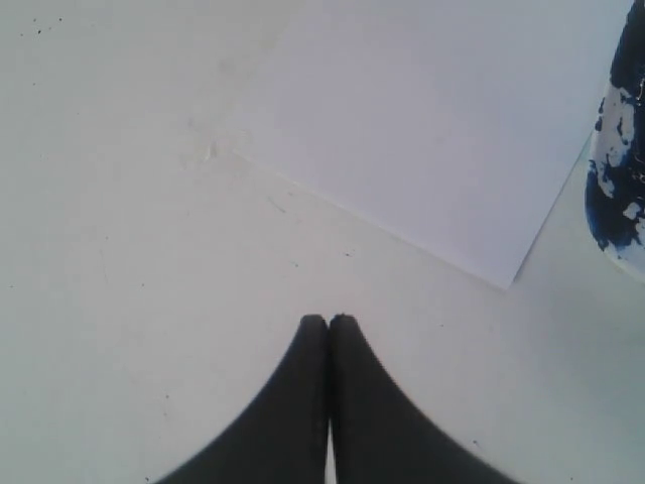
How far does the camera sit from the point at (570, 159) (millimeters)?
Its depth is about 276 millimeters.

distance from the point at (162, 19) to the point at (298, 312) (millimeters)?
Approximately 263 millimeters.

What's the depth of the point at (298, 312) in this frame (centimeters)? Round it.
Roughly 28 centimeters.

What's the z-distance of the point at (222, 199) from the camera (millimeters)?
I'd estimate 320 millimeters.

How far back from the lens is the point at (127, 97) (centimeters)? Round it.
Close to 37 centimeters.

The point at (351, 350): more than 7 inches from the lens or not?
No

